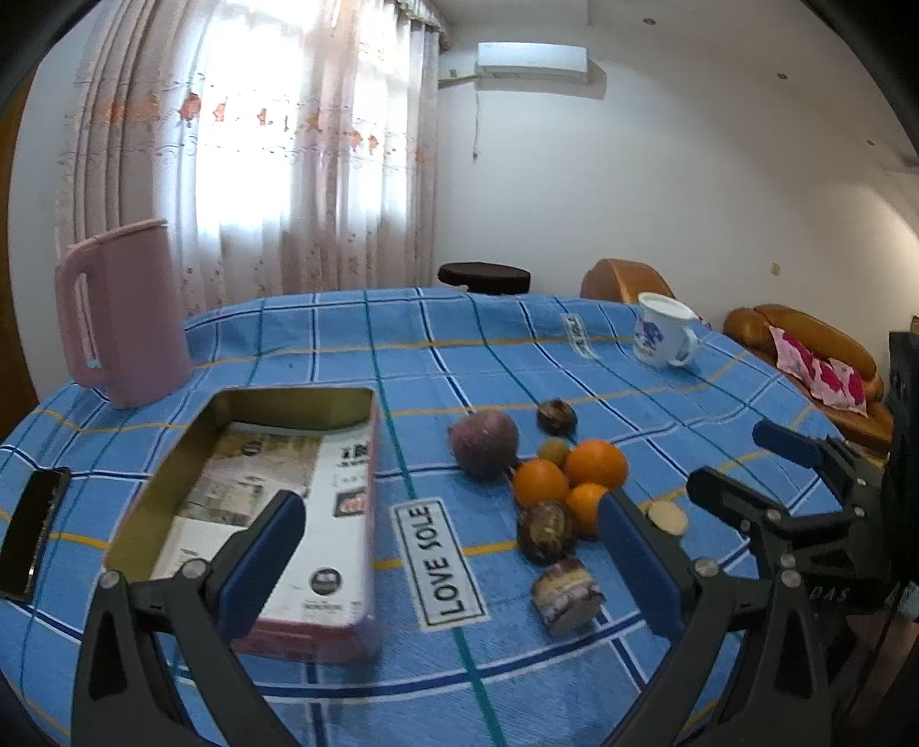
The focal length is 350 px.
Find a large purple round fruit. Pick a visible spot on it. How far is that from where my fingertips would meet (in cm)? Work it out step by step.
Where the fingertips would meet: at (448, 484), depth ≈ 13.1 cm
Large purple round fruit: at (484, 443), depth ≈ 23.9 cm
Forward = object depth - fingertip depth = 23.9 - 13.1 = 10.8 cm
Right of the fingertips ≈ 2.4 cm
Down from the fingertips ≈ 0.0 cm
Straight-line distance = √(forward² + right² + down²) = √(10.8² + 2.4² + 0.0²) = 11.1 cm
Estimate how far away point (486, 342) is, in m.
0.490
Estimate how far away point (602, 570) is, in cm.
18.3
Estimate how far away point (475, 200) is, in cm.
237.2
